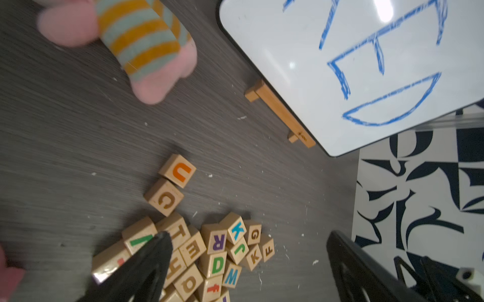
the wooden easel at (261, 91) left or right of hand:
right
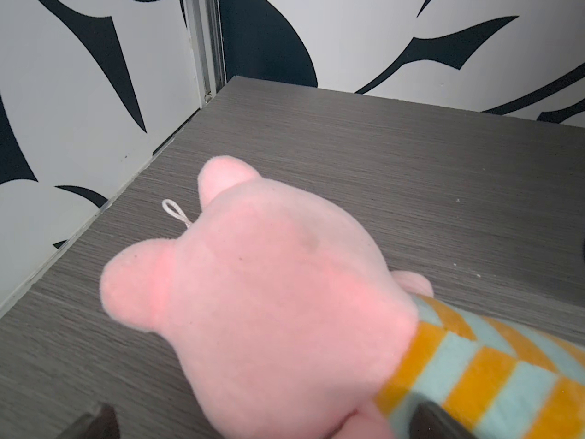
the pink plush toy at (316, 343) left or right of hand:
right
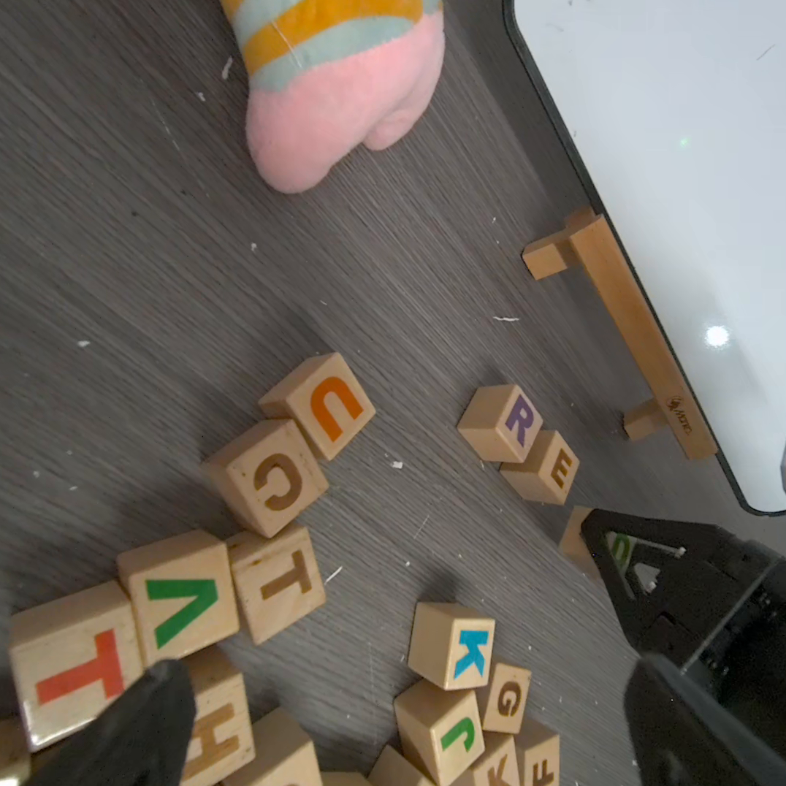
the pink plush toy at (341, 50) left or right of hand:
left
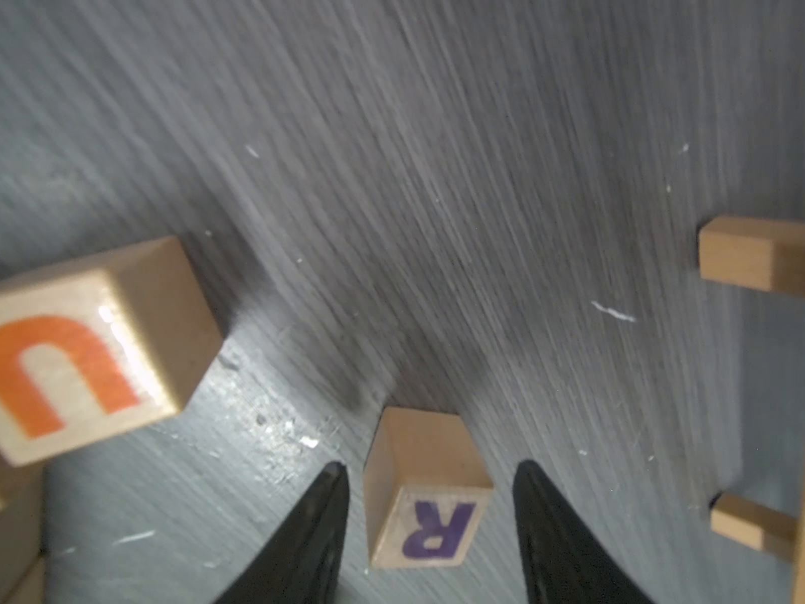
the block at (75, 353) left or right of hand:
left
